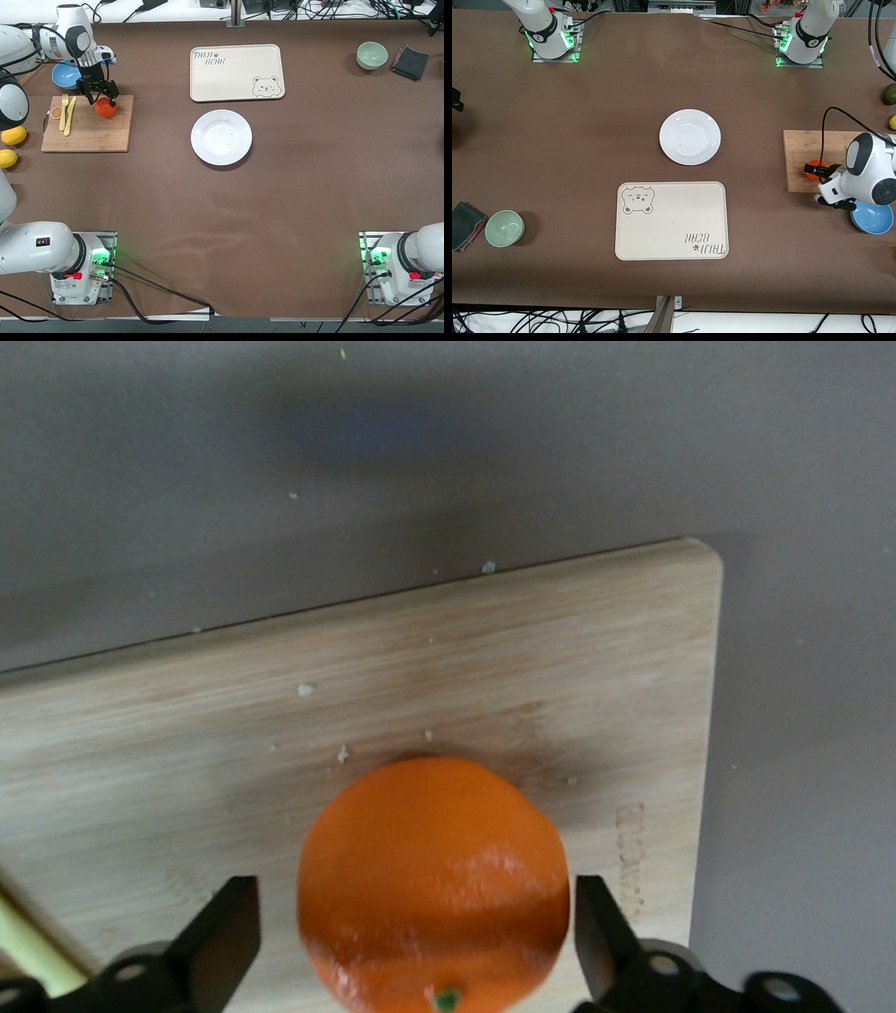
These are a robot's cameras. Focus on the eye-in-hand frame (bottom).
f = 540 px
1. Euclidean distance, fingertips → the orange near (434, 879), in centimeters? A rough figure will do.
roughly 5 centimeters
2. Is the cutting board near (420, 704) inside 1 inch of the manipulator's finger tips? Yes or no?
no
